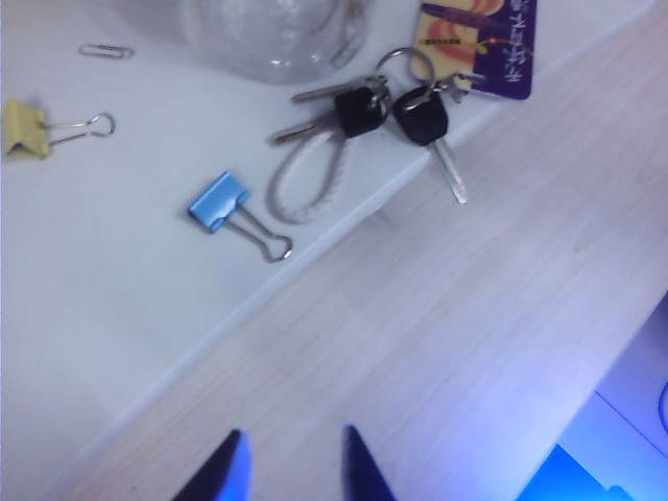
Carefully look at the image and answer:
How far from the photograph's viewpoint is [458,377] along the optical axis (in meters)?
0.265

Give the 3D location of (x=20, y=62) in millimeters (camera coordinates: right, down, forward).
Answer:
(-164, -96, 240)

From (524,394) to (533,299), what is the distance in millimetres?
57

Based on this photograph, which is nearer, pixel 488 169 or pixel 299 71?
pixel 299 71

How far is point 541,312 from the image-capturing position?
0.284 metres

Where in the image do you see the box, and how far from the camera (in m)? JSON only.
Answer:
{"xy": [273, 41], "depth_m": 0.258}

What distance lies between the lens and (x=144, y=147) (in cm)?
23.0

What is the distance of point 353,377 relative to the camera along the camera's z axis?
0.847ft

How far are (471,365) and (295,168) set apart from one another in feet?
0.480

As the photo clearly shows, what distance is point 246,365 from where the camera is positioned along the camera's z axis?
25.4 cm

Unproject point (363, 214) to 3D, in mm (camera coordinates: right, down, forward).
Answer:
(10, -19, 237)

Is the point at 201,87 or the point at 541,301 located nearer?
the point at 201,87

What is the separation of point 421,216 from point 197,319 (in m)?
0.156

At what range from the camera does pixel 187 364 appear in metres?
0.197

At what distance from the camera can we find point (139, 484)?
0.229 meters

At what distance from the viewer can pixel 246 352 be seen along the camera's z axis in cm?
25.7

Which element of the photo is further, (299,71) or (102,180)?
(299,71)

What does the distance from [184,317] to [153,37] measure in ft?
0.508
